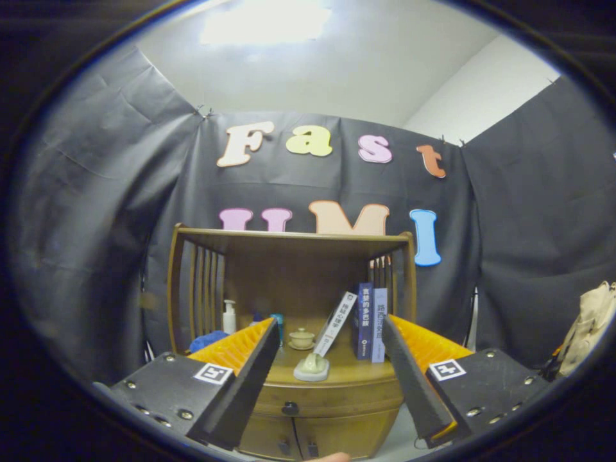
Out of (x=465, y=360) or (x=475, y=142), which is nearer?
(x=465, y=360)

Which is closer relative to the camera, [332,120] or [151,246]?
[151,246]

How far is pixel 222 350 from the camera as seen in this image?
0.295ft

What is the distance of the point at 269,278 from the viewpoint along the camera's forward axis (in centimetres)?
73.0

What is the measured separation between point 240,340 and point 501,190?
1.362 m

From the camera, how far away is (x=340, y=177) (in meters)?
0.959

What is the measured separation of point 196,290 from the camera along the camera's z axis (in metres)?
0.511

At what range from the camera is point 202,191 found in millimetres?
876

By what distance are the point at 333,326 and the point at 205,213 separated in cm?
72.5

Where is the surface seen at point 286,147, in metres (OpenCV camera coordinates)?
(-0.121, -0.494, 1.014)

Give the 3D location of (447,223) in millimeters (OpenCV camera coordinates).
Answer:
(732, -53, 938)

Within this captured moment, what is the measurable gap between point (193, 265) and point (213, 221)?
14.74 inches

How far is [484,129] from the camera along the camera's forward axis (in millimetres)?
951

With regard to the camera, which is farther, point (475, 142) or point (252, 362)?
point (475, 142)

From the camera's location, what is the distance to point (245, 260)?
747 millimetres

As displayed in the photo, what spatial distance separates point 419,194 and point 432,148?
53.2 centimetres

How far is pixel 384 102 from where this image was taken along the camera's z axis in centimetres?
178.1

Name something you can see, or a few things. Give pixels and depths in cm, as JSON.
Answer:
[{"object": "countertop", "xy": [339, 377], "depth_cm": 36.7}]
